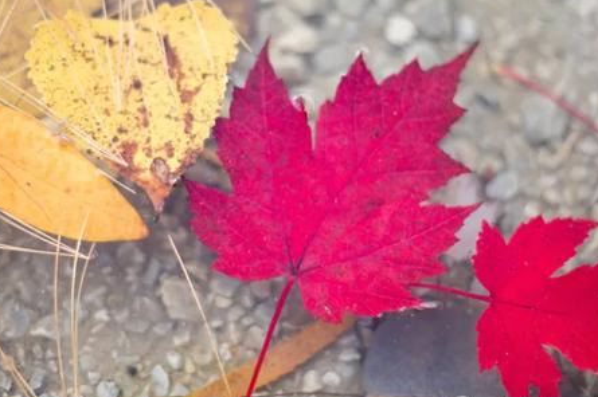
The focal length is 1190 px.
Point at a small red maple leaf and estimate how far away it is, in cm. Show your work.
Location: (335, 191)
Edge pixels: (227, 274), (472, 51)
Size in the image = √((472 − 227)² + (274 − 51)²) = 331 px
Actual size ≈ 7.9 cm
Depth = focal length × actual size ÷ size in the image = 1190 × 7.9 ÷ 331 = 28.4 cm
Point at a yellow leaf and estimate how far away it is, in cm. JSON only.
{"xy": [22, 168], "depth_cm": 29.3}
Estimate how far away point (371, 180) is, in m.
0.285
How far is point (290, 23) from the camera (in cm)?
33.2
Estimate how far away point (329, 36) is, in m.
0.333
